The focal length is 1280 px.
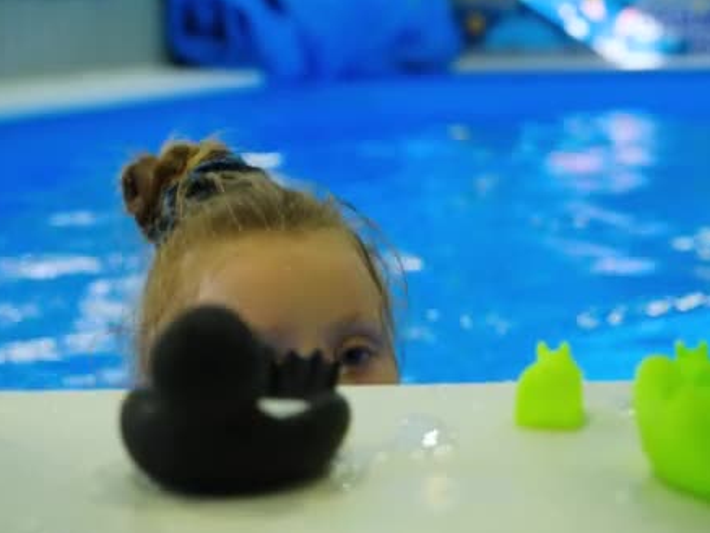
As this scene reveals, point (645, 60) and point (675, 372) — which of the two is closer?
point (675, 372)

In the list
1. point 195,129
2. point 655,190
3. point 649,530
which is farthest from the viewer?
point 195,129

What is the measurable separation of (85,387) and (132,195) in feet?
2.84

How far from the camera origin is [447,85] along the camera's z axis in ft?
21.4

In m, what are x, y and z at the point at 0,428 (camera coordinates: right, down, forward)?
(-0.19, 0.08, 0.66)

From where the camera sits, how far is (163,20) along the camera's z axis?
289 inches

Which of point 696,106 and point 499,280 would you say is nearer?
point 499,280

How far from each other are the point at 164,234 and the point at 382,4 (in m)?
5.83

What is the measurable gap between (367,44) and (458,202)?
3.40 m

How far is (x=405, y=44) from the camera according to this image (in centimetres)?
741

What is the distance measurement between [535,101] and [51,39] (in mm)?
2445

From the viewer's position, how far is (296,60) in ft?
21.7

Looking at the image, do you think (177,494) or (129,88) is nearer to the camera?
(177,494)

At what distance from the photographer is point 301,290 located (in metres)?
1.23

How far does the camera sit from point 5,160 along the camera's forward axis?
412 cm

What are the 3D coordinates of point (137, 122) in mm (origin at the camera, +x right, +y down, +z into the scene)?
(-831, -549, 4865)

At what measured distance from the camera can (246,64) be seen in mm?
7040

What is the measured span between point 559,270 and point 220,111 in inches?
102

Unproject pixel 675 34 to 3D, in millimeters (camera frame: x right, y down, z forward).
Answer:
(2036, -1473, 8169)

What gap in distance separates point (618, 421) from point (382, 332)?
2.14ft

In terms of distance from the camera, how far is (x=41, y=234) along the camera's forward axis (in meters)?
3.31

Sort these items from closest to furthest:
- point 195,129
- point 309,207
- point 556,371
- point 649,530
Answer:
point 649,530 < point 556,371 < point 309,207 < point 195,129

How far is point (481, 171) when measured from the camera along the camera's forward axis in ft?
14.3
